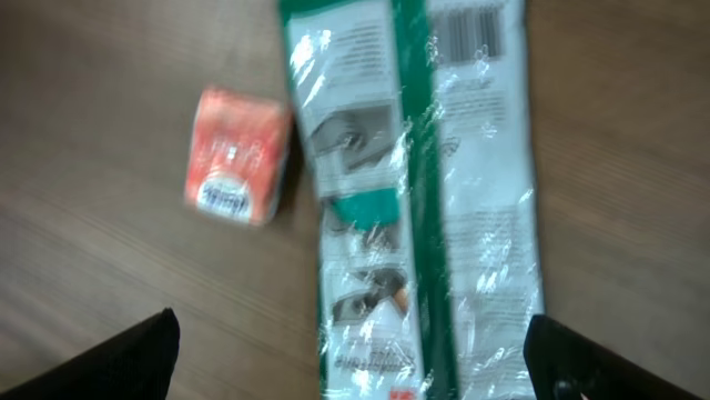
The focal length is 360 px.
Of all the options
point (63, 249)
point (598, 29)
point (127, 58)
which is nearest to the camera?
point (598, 29)

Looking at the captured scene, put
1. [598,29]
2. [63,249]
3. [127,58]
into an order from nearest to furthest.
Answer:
[598,29]
[127,58]
[63,249]

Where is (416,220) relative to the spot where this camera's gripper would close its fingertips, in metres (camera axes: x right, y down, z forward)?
(0.037, -0.022, 0.112)

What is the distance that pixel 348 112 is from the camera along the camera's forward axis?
20.6 cm

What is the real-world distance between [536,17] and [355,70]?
10.7 cm

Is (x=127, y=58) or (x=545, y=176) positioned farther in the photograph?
(x=127, y=58)

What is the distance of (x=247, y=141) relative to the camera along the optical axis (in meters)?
0.21

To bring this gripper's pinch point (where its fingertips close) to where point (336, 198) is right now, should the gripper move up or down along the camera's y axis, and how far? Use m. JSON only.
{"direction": "up", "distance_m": 0.035}

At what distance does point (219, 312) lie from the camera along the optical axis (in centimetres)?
26.1

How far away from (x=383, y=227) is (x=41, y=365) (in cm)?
31.6

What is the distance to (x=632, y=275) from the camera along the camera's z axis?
0.21m

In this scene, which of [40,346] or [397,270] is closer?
[397,270]

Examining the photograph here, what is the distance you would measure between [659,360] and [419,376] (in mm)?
142

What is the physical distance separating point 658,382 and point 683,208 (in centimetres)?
19.5

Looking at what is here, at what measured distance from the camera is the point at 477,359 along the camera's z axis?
8.53 inches

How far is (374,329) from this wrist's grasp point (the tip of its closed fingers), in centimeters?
13.0

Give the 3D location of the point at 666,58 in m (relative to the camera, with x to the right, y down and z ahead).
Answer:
(0.170, -0.076, 0.193)

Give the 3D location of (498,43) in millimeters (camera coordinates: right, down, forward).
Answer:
(81, -85, 197)

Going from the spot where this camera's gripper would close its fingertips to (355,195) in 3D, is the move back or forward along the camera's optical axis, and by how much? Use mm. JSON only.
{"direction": "forward", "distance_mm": 114}

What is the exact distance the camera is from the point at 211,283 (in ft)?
0.85

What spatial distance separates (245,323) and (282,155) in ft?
0.42

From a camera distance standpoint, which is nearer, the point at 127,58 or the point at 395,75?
the point at 395,75

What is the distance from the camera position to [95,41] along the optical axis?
252 mm

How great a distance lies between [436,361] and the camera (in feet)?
0.71

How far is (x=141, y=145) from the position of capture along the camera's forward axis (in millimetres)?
255

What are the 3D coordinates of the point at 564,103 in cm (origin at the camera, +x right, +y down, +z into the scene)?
(12.2, -5.4, 20.4)

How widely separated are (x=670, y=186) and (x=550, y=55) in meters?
0.10
